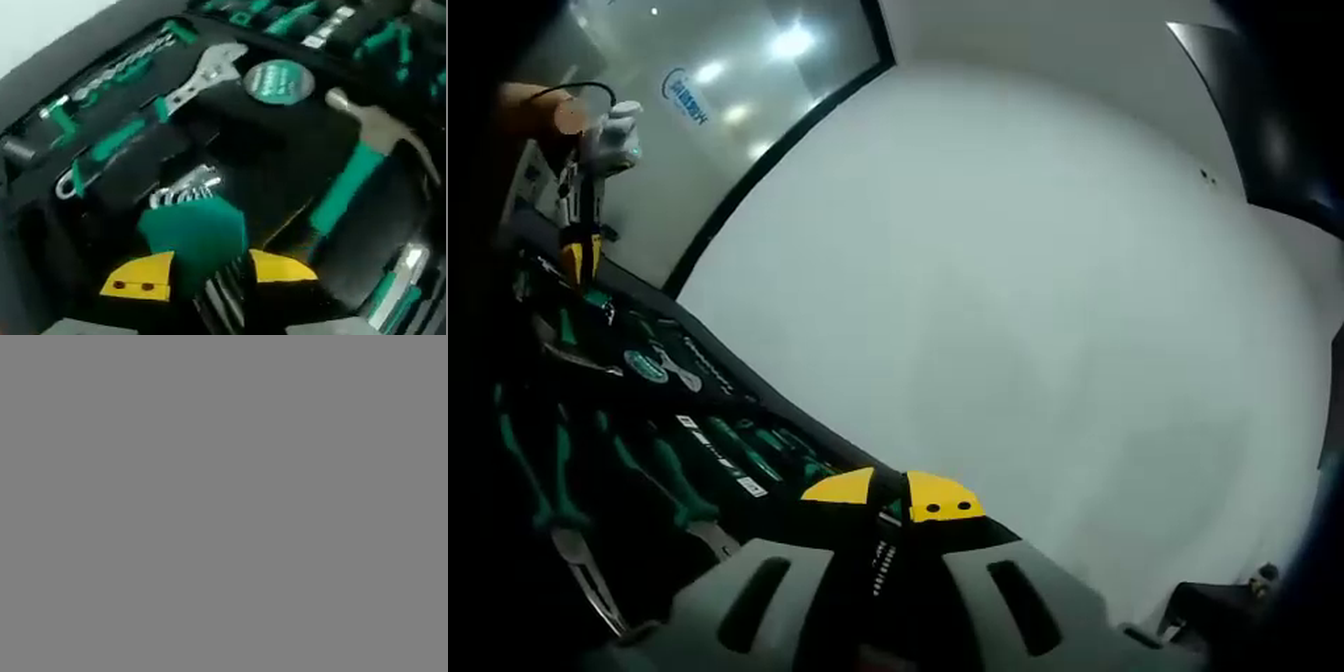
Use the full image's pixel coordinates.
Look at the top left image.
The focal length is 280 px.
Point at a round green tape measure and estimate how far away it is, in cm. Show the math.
Location: (274, 84)
Edges: (244, 82), (315, 82)
Apparent size = 315 - 244 = 71 px
True size ~ 5.6 cm
Distance from the camera = focal length * true size / apparent size = 280 * 5.6 / 71 = 22.1 cm
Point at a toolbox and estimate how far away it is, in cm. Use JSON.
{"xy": [42, 239], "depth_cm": 15.7}
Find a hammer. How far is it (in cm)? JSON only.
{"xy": [364, 160], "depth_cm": 15.5}
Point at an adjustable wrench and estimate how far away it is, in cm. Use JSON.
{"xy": [198, 78], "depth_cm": 23.3}
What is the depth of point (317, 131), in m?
0.17
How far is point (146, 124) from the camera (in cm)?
20.8
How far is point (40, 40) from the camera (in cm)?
46.1
